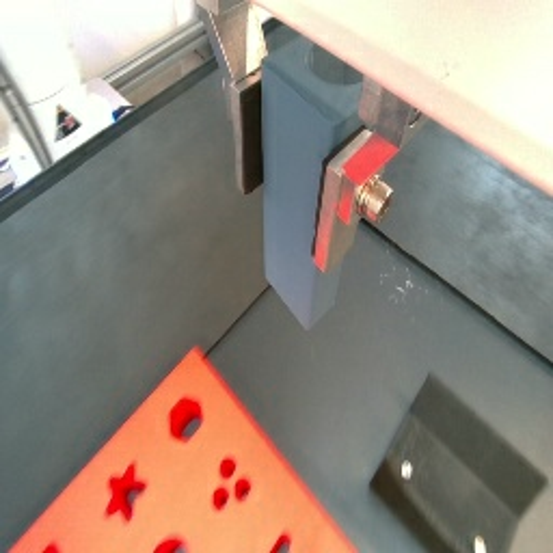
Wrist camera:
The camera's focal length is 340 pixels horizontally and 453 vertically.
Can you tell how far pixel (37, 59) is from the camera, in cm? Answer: 40 centimeters
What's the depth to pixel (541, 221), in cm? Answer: 39 centimeters
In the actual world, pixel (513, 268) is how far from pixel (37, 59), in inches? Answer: 24 inches
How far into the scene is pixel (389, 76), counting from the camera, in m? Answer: 0.07 meters
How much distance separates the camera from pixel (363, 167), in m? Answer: 0.11 meters
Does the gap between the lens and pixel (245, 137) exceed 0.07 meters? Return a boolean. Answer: true
